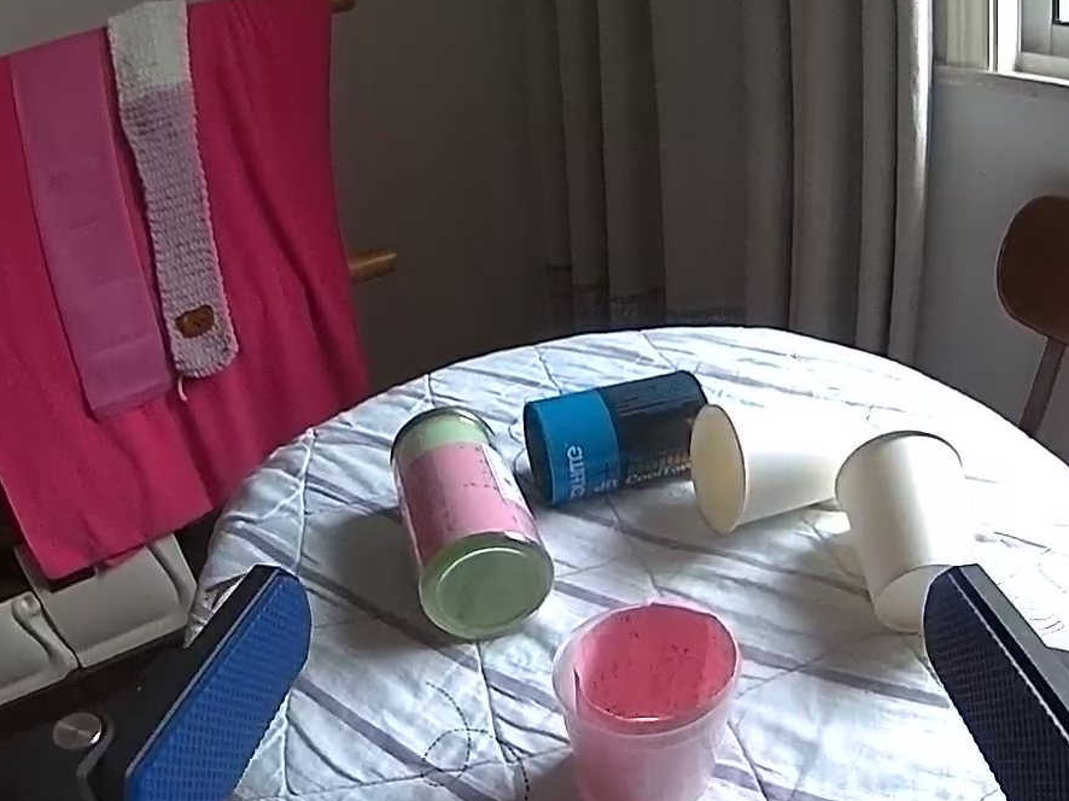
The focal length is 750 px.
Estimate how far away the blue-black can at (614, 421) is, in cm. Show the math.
Physical size ≈ 6.0 cm
Endpoints: (607, 386), (629, 485)
Size in the image = √((629 − 607)² + (485 − 386)²) = 101 px
Depth = focal length × physical size / size in the image = 750 × 6.0 / 101 = 44.6 cm
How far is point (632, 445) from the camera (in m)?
0.43
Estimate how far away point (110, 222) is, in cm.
89.4
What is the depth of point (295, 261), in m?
1.10
